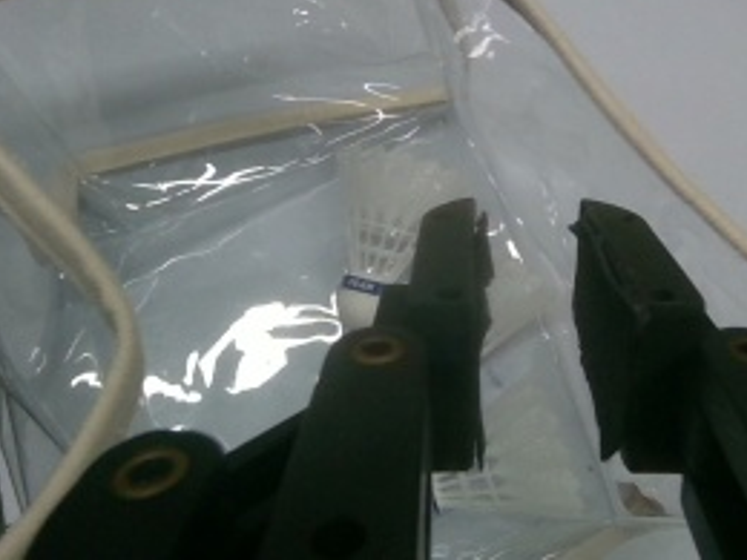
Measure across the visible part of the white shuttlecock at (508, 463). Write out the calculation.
Physical size ≈ 5.2 cm
Opposite edges: (508, 394), (508, 512)
Size in the image = 512 - 394 = 118 px
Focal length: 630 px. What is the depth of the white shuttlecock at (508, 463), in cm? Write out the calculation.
Distance = focal length · physical size / size in the image = 630 · 5.2 / 118 = 27.8 cm
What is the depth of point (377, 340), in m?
0.072
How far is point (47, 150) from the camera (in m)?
0.276
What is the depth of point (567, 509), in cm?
29.1
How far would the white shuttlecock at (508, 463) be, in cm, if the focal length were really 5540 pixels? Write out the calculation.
Distance = focal length · physical size / size in the image = 5540 · 5.2 / 118 = 244.1 cm
